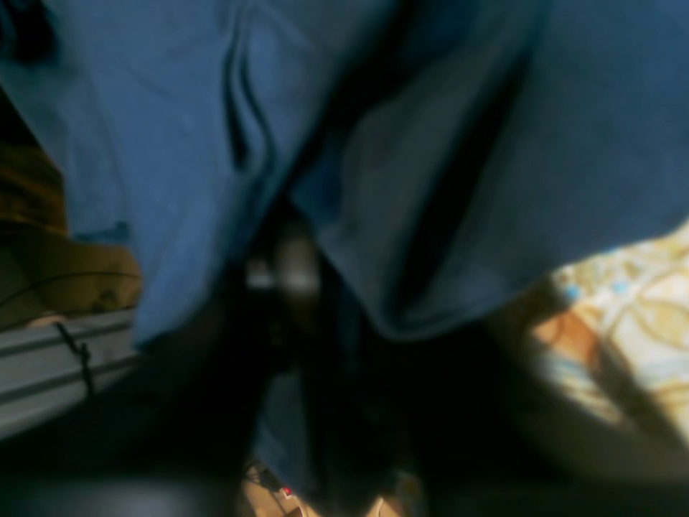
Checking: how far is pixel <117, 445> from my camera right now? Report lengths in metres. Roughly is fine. 0.05m
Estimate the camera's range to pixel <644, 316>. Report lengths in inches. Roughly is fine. 3in
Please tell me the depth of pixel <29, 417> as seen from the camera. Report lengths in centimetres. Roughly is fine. 20cm
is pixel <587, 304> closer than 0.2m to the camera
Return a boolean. true
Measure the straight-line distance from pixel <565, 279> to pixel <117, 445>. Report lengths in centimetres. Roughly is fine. 8cm
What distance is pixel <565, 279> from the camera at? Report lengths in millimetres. 79mm
